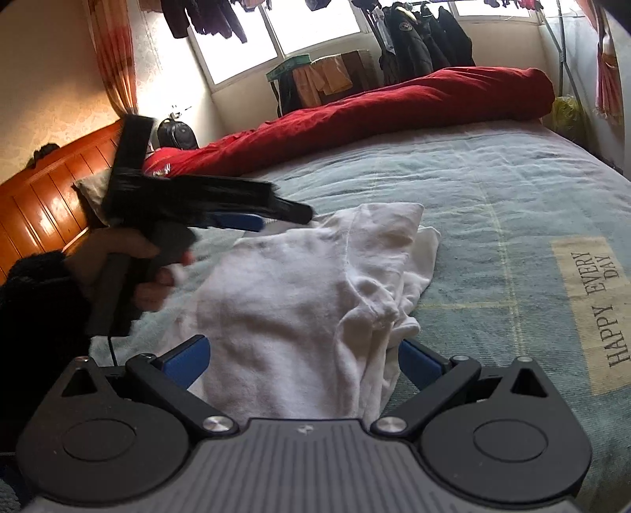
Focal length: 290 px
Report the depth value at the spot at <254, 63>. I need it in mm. Approximately 2277 mm.
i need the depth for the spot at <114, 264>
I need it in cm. 18.9 cm or so.
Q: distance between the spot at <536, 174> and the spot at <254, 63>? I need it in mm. About 2808 mm apart.
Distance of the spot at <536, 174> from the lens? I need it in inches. About 12.6 in from the camera.
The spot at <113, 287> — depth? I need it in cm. 19.0 cm or so.
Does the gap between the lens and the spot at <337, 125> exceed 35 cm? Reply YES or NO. YES.
